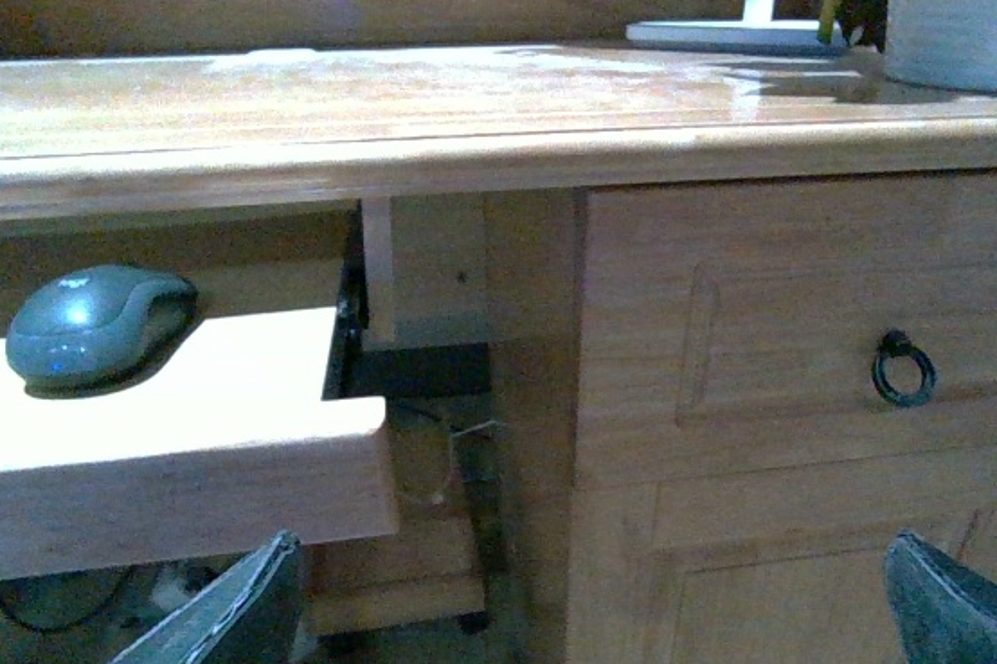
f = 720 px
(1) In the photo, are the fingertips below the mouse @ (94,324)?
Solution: yes
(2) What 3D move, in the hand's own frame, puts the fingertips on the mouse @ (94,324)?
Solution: 18.4 cm to the left / 4.7 cm down / 18.7 cm forward
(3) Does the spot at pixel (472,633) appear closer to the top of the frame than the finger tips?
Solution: no
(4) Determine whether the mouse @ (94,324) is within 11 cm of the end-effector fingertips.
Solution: no
